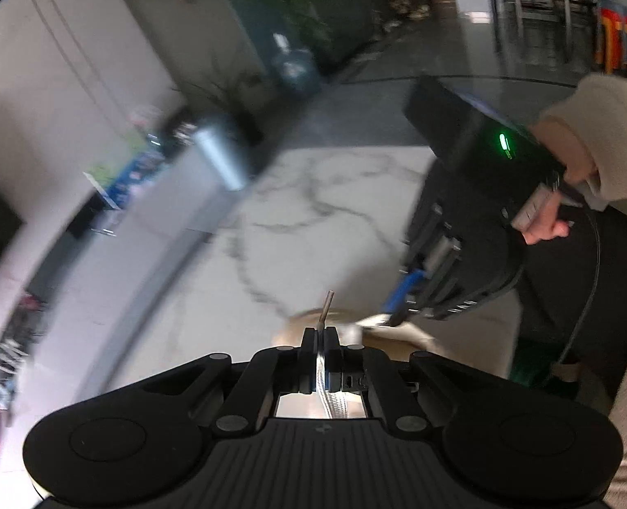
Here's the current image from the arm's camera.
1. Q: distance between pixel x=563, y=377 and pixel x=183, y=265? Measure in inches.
About 55.9 in.
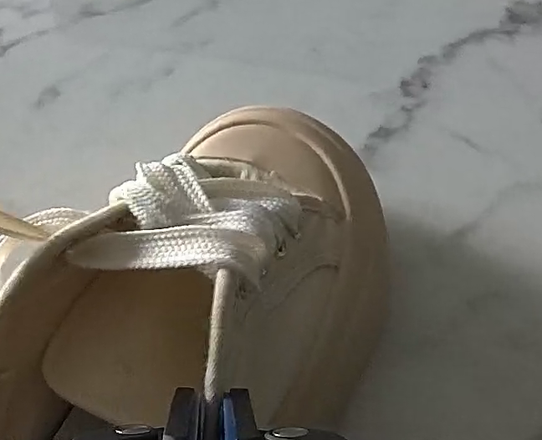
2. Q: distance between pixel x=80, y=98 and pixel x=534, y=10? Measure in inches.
About 13.3 in.
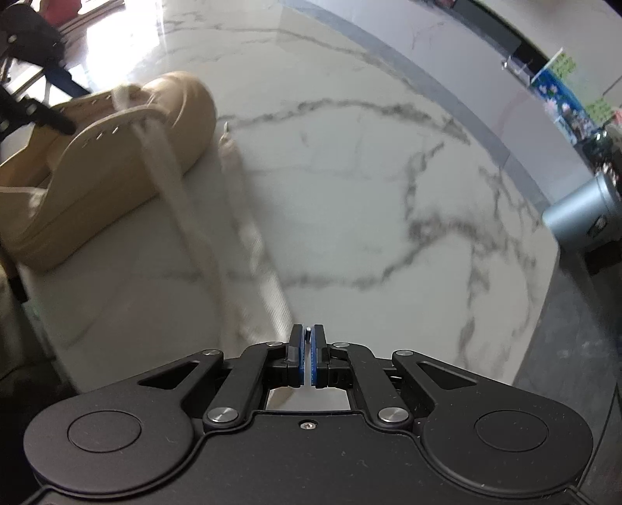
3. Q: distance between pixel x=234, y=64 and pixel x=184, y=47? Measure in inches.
About 3.9 in.
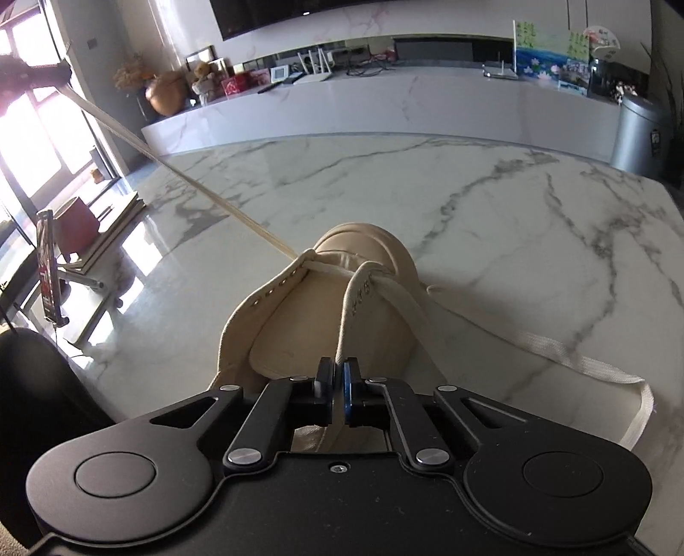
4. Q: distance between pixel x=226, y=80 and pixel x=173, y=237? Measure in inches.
About 71.0 in.
